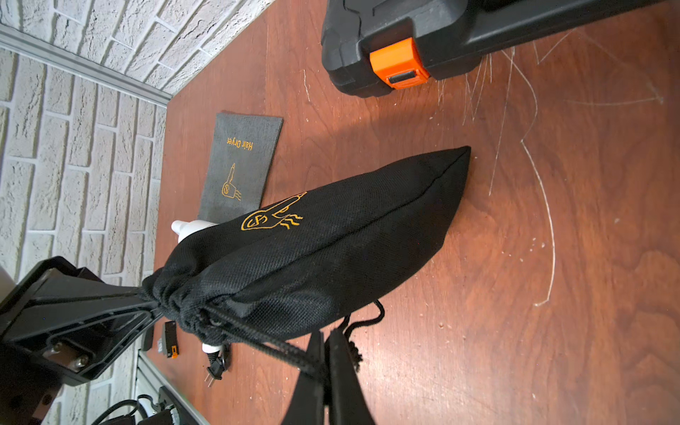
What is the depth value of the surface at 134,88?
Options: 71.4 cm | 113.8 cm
71.4 cm
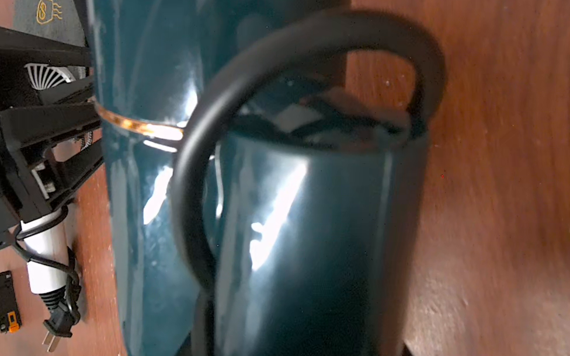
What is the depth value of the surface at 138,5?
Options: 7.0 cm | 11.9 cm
7.0 cm
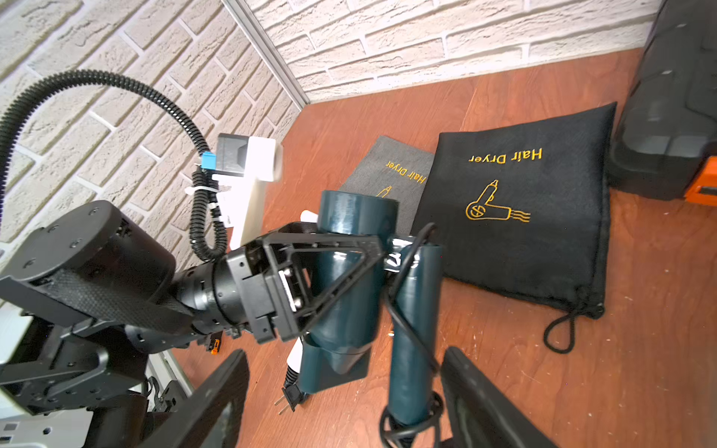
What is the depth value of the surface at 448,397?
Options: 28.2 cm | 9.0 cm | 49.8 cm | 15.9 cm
9.0 cm
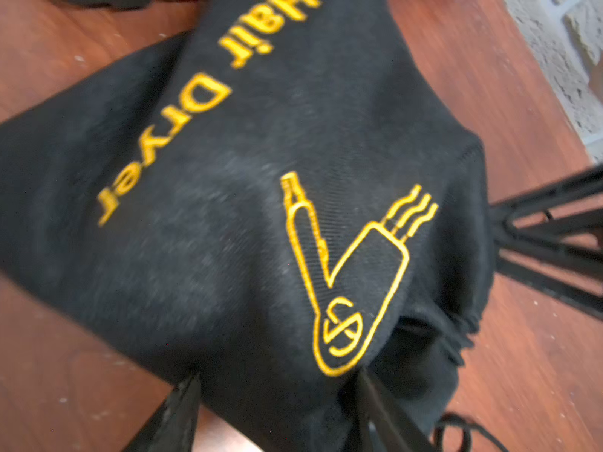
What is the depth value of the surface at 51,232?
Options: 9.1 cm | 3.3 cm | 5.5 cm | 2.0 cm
9.1 cm
